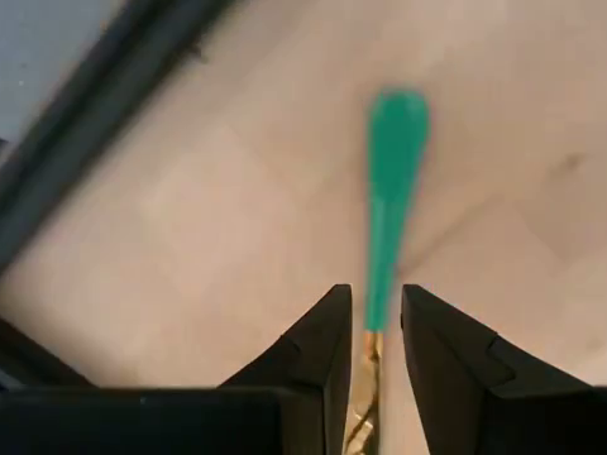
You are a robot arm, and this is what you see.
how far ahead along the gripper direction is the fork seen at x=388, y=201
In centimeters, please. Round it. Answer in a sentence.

Only counting the approach direction, the fork seen at x=388, y=201 is forward of the fingertip plane by 6 centimeters.

